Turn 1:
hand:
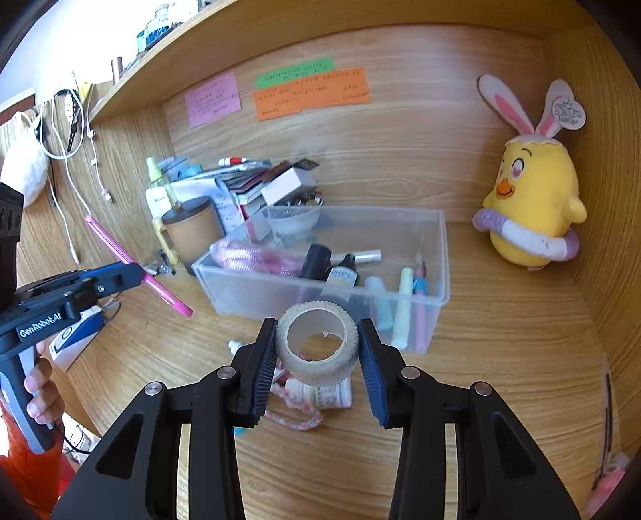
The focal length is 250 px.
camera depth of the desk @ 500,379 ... 0.154 m
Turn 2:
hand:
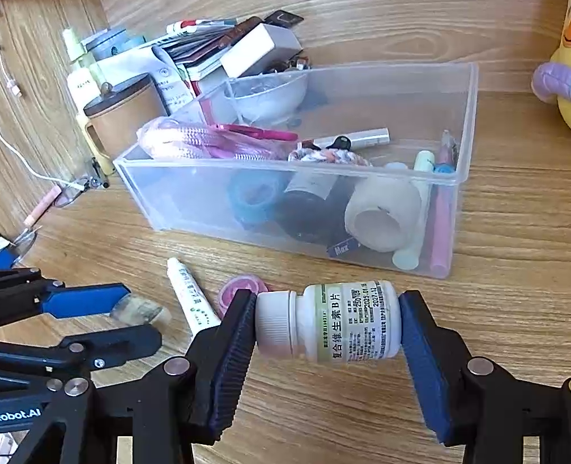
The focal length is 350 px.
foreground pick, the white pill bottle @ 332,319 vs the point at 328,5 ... The white pill bottle @ 332,319
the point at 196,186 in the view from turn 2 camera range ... 0.230 m
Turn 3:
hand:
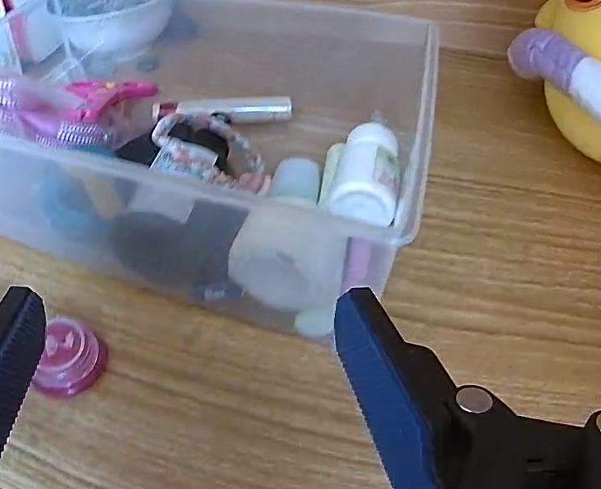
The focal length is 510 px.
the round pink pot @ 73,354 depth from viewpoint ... 0.179 m
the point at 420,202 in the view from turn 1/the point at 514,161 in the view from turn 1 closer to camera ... The point at 514,161 in the view from turn 1
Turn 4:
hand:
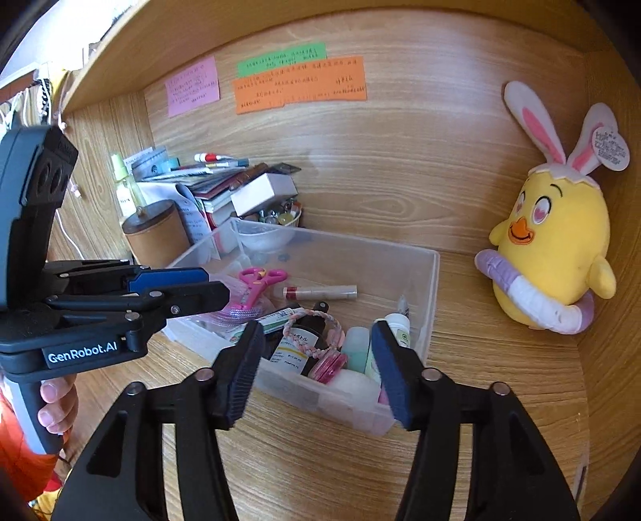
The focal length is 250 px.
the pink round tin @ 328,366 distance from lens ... 0.160 m
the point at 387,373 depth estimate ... 0.087 m
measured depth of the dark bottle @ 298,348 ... 0.184 m
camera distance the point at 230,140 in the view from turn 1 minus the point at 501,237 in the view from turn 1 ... 0.216 m
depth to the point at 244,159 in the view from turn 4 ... 0.371 m
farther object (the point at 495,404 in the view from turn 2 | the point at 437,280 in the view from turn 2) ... The point at 437,280 in the view from turn 2
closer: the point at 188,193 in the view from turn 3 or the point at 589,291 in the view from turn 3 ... The point at 188,193 in the view from turn 3
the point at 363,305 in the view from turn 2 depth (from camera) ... 0.112 m
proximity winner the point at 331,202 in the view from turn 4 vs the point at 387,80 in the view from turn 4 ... The point at 387,80 in the view from turn 4
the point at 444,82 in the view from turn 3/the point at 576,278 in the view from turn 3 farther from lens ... The point at 444,82 in the view from turn 3
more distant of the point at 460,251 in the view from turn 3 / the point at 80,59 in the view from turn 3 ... The point at 80,59 in the view from turn 3
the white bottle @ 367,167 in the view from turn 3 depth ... 0.212 m
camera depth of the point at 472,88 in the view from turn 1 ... 0.243 m
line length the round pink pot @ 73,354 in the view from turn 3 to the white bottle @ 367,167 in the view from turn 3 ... 0.140 m
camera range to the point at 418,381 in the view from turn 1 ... 0.069 m
